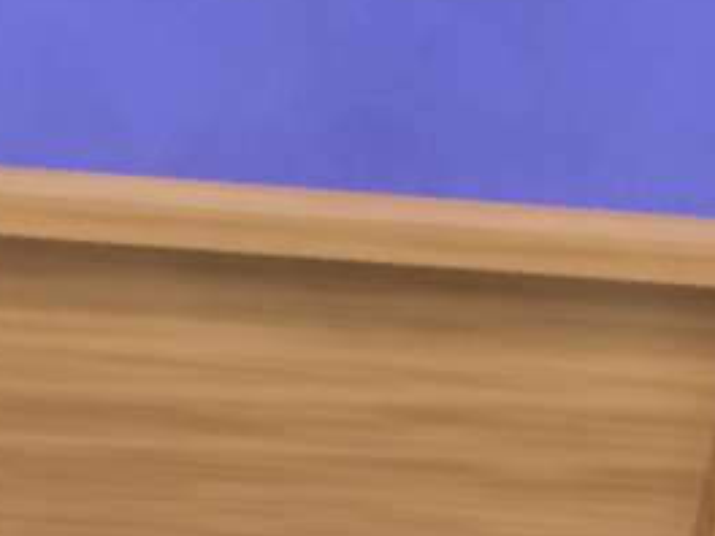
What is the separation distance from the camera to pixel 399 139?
5.07 inches

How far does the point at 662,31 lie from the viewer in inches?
4.63

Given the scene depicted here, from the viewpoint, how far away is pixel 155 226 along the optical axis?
0.414ft

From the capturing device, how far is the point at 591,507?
15.0 cm

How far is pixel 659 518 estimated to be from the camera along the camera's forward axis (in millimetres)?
149

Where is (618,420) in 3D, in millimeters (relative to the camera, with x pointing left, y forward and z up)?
(-45, 142, -26)

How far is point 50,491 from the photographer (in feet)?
0.53

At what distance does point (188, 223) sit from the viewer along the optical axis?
0.13 meters

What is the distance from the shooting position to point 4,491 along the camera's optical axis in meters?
0.16

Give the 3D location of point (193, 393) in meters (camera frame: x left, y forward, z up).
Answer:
(0.028, 0.148, -0.021)

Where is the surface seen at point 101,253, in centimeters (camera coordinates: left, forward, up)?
(4.1, 13.9, 0.3)

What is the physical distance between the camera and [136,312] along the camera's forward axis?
14.3 cm
